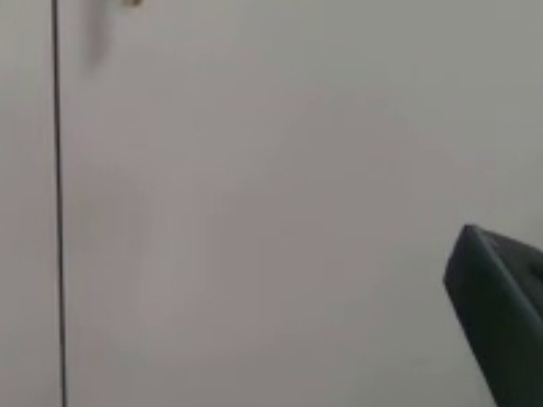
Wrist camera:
which of the spot at [433, 378] and the spot at [131, 185] does the camera see from farther away
spot at [433, 378]
How far apart are the spot at [283, 183] and the spot at [131, 185] in real space, point to point, in inches? Round it. Number only.
4
I need the actual distance from the spot at [403, 356] to the spot at [153, 250], not the on-screen one. In inches, please. Round it. Number only.
9
What depth would a depth sensor at the camera report for the spot at [283, 183], in inches? Round it. Number only.
24
how far away is the spot at [403, 356] from the camera in this shot
In inches, please. Round it. Number only.
29
Estimate depth: the spot at [438, 215]. In inches, please. Round it. Number only.
26
At what distance from the camera does the spot at [6, 231] appear, in inches? Round it. Number only.
23
